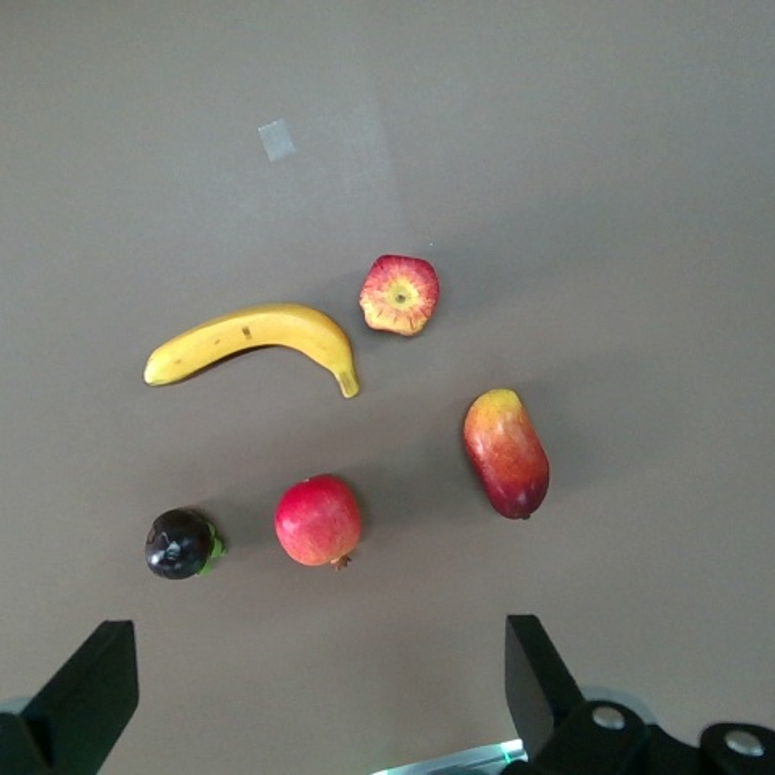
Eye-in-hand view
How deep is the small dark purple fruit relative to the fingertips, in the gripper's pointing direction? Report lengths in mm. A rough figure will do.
The small dark purple fruit: 379 millimeters.
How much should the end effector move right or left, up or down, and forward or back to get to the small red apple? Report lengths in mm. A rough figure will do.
Move 38 millimeters right, 112 millimeters up and 353 millimeters forward.
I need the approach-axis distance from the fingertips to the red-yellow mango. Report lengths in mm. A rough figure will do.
Roughly 378 millimeters ahead of the tips.
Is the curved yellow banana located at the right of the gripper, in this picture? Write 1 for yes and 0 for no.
0
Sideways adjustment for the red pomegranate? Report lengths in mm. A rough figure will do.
30 millimeters left.
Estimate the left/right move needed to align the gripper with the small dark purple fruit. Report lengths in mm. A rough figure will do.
152 millimeters left.
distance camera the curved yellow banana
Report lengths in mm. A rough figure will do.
Around 547 millimeters.
